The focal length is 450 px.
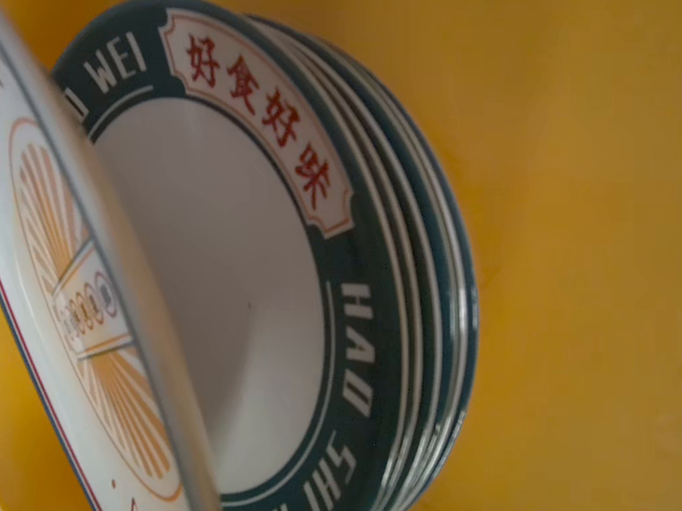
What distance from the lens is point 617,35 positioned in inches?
5.11

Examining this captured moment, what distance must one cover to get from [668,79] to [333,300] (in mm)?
91

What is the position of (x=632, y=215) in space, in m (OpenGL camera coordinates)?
(0.067, 0.008, -0.132)

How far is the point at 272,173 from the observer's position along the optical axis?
0.336ft

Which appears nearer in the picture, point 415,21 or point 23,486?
point 415,21

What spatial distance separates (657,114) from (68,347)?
186 millimetres

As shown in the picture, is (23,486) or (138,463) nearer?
(138,463)

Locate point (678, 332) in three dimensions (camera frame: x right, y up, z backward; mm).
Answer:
(77, -18, -131)

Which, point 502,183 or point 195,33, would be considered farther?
point 502,183

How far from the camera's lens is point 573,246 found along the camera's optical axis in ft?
0.449

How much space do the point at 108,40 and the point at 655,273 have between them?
0.150 meters

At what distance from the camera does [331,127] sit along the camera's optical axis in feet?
0.309

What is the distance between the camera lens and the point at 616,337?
0.446 ft

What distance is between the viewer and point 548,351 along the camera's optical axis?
0.463ft

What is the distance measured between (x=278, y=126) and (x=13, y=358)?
17.0cm

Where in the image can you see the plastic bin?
(628,180)

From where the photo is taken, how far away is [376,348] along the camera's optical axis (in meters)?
0.092

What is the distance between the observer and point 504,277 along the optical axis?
143mm
